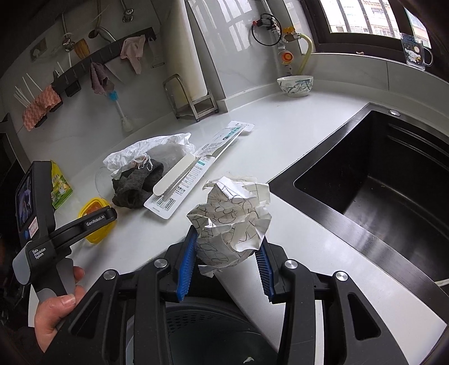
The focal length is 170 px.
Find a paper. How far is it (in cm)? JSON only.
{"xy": [231, 225], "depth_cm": 9.5}
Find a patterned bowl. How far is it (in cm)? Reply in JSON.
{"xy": [297, 86], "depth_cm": 39.2}
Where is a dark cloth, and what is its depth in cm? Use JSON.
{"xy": [134, 185], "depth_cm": 19.8}
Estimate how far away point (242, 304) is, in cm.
10.3
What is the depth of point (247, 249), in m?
0.09
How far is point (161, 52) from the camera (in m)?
0.45
